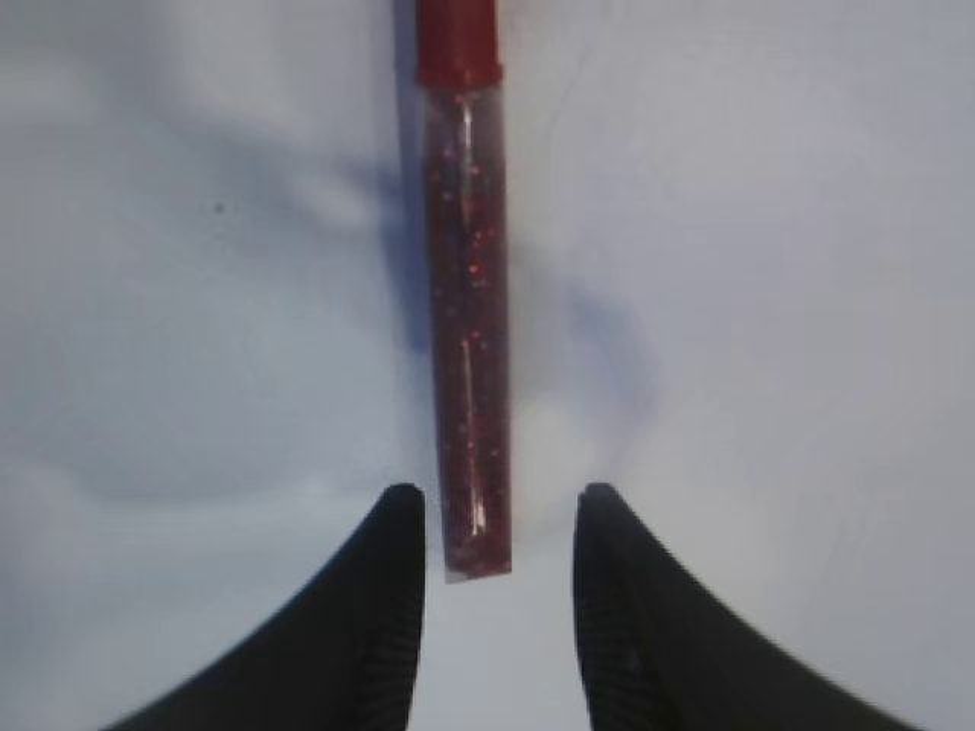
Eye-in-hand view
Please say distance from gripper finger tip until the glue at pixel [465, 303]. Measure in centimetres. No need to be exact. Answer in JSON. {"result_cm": 4}
